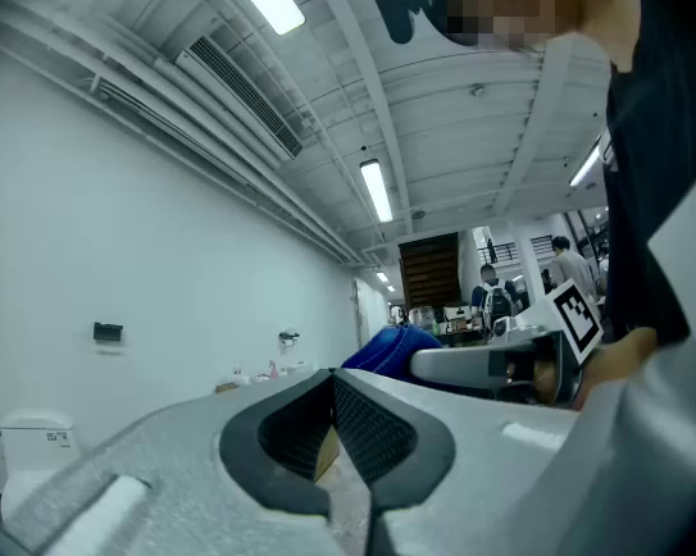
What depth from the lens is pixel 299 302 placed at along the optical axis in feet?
8.649

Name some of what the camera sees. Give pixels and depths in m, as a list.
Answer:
- blue cloth (385, 347): 0.161 m

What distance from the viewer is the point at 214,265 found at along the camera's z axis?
1.493 m

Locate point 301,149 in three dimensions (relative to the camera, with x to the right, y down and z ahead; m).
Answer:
(-0.421, -1.226, 1.596)

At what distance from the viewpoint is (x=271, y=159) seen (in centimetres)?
155.9

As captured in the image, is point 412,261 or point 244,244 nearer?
point 244,244

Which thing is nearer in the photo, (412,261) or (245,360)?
(245,360)

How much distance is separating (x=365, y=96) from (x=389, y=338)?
6.459 ft

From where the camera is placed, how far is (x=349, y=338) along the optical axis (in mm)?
4089

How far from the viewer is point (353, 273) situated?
15.672 ft

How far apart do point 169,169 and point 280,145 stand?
3.227 ft

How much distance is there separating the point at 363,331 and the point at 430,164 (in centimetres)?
387.3

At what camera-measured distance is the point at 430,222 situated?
11.521 ft

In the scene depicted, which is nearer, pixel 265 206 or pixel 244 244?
pixel 244 244

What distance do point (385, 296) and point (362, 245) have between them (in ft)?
5.955

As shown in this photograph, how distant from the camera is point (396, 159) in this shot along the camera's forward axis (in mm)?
1810

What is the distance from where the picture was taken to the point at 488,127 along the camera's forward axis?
1552 mm

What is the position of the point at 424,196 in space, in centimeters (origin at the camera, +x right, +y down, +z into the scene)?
(120.4, -125.5, 278.5)
